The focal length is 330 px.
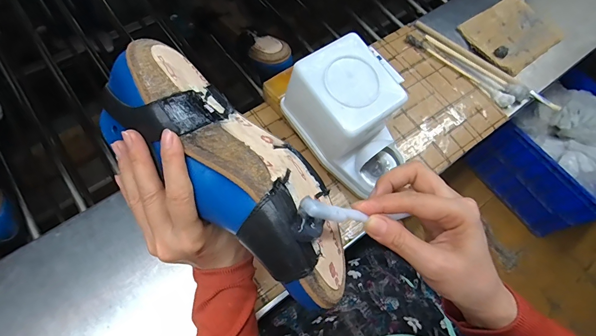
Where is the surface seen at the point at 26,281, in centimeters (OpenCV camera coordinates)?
(-31.4, 13.1, 38.0)

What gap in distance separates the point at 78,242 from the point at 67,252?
0.052 feet

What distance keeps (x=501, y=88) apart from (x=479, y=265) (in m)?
0.423

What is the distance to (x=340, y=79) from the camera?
37.1 cm

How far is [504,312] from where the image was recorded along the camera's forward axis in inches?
9.64

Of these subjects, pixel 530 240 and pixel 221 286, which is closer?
pixel 221 286

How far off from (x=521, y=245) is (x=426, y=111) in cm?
114.7

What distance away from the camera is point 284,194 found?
210mm

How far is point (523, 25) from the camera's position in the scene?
612mm

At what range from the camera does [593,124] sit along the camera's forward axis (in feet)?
3.733

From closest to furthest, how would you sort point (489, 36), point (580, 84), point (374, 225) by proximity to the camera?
point (374, 225) < point (489, 36) < point (580, 84)

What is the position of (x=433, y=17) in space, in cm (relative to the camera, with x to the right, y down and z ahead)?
(25.1, -27.8, 60.7)

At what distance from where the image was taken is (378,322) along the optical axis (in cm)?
37.6

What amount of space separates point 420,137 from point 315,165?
16.7 cm

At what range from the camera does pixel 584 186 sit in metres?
1.060

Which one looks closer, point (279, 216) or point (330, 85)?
point (279, 216)

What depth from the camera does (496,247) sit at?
1.320 meters

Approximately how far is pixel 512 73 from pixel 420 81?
6.53 inches

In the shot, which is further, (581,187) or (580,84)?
(580,84)

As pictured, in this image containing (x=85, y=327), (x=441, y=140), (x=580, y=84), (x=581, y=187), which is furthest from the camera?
(x=580, y=84)

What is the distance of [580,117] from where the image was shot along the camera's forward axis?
113.0 centimetres

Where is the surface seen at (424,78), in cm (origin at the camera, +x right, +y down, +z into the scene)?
(20.6, -14.5, 53.4)

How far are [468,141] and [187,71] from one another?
1.396 ft
